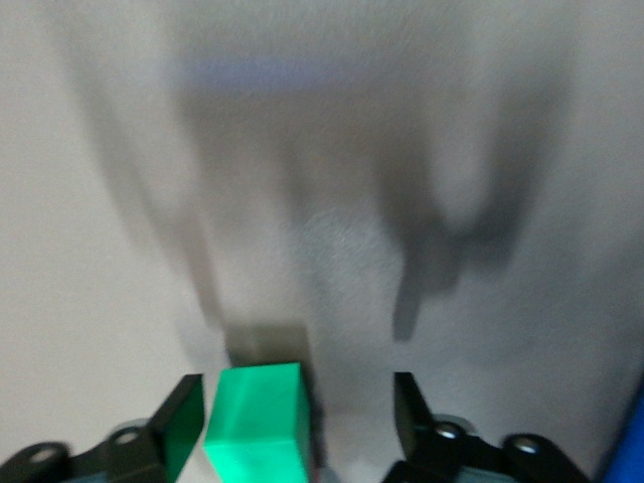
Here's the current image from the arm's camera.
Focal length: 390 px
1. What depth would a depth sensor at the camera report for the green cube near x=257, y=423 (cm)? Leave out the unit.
14.8
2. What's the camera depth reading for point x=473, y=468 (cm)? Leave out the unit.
10.0
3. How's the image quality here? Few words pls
Soft and slightly blurry, with strong shadows
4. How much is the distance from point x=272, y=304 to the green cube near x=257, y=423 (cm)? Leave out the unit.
4.6
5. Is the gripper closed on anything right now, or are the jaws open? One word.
Open
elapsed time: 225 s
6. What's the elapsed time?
The elapsed time is 225 s.
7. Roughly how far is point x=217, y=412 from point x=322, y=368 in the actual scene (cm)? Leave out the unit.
5.0
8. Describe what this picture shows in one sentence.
A wrist camera view of two black gripper fingers with a green block between them near the left one, over a pale surface with gripper-shaped shadows and a bit of blue at the right edge.
